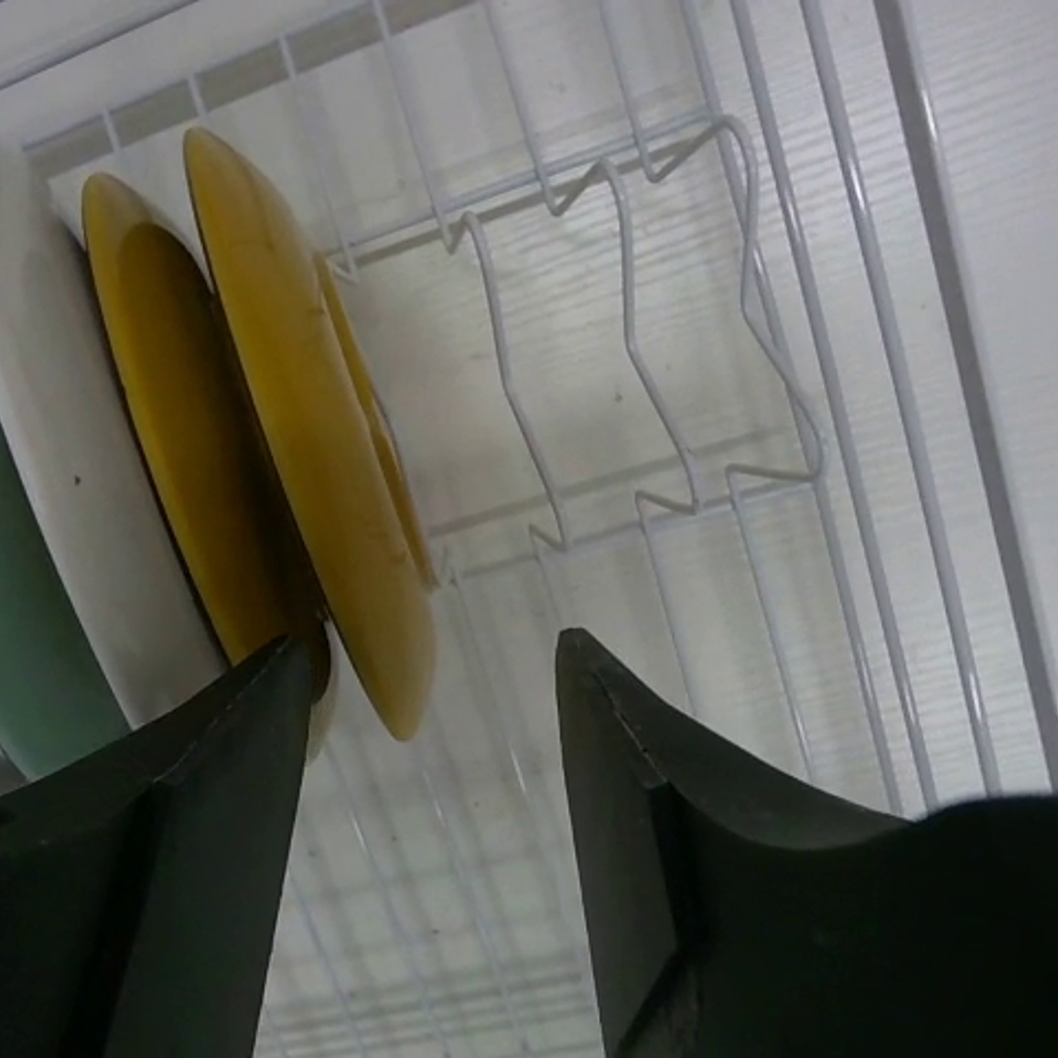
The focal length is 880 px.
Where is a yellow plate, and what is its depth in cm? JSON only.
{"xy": [261, 254], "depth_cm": 16.2}
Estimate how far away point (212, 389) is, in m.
0.17
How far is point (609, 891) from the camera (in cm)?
9.5
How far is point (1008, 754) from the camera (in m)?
0.29
